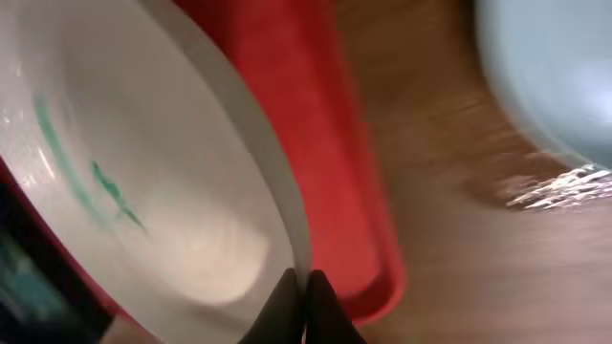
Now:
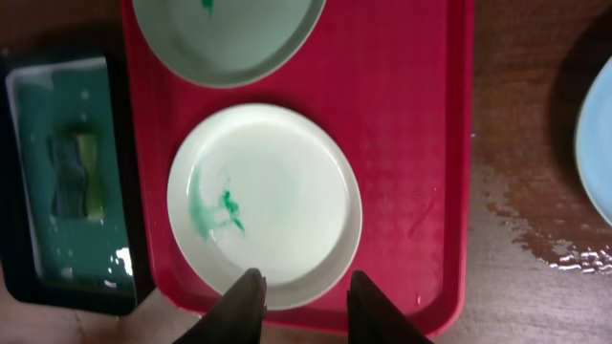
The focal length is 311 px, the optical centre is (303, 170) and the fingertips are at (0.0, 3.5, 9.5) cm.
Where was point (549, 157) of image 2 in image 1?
[467, 77]
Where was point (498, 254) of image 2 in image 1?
[439, 210]
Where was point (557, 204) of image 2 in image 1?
[490, 137]
